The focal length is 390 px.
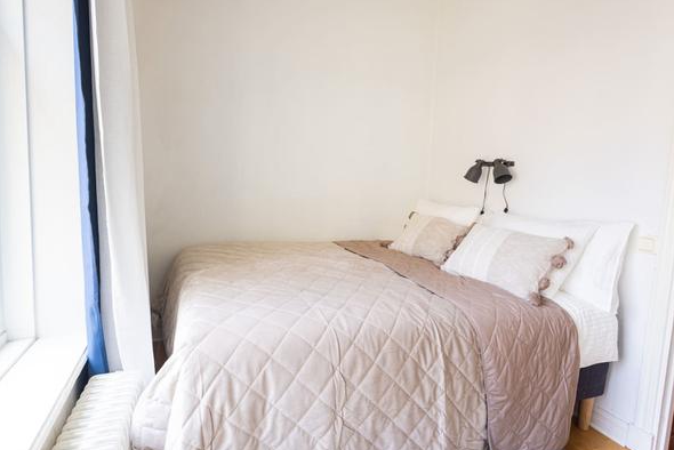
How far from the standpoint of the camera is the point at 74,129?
1.46 metres

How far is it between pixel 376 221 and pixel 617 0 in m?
2.02

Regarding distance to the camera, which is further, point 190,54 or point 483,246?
point 190,54

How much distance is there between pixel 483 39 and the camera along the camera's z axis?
2.76m

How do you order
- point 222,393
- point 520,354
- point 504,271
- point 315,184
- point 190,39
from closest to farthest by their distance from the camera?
point 222,393 → point 520,354 → point 504,271 → point 190,39 → point 315,184

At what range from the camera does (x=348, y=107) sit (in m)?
3.08

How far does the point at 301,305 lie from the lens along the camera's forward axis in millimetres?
1549

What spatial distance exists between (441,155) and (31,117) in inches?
106

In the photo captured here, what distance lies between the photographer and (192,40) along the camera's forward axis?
259 centimetres

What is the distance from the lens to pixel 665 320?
5.72ft

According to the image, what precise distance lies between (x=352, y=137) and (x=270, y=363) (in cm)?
221

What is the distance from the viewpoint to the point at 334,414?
132cm

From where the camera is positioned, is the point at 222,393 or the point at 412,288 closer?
the point at 222,393

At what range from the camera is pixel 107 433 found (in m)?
1.17

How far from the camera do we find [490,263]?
2038 millimetres

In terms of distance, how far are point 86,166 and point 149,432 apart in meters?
0.93

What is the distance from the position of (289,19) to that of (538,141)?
1.90 m

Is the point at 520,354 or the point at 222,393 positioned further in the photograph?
the point at 520,354

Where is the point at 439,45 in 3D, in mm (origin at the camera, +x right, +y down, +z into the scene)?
(843, -1487, 3235)

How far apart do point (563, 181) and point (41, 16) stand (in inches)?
99.0

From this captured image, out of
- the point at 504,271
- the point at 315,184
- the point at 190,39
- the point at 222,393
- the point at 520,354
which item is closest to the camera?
the point at 222,393

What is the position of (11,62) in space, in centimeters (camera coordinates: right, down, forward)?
(-115, -57, 134)

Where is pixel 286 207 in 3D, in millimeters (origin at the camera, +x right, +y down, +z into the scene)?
(-391, -135, 2971)
